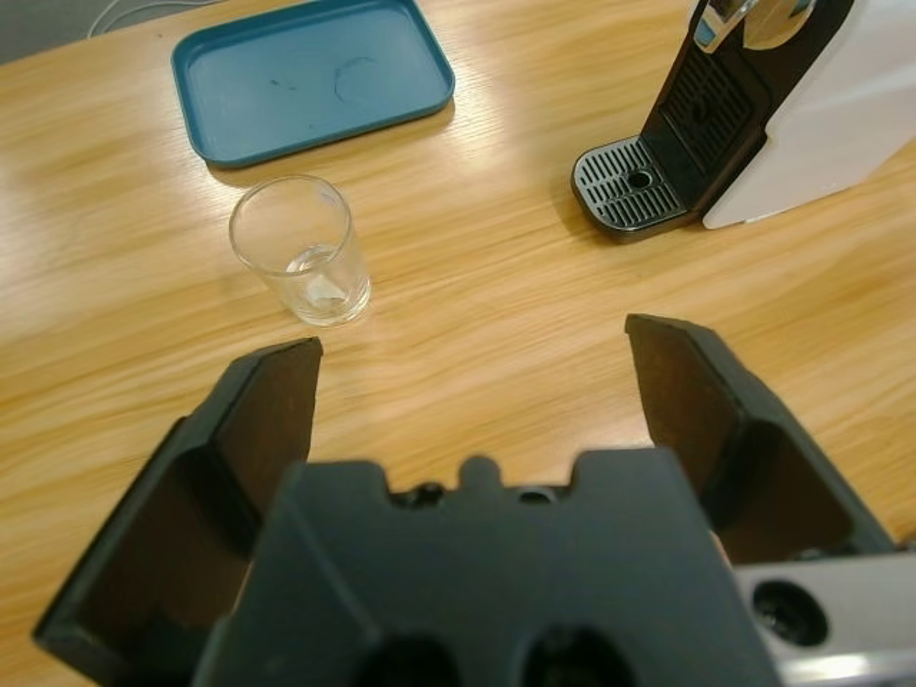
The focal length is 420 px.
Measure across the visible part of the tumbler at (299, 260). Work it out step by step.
Physical size ≈ 10.0 cm
Edges: (277, 179), (318, 325)
Size in pixels = √((318 - 277)² + (325 - 179)²) = 152 px
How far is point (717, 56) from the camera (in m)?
0.26
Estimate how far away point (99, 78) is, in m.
0.39
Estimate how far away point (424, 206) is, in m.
0.36
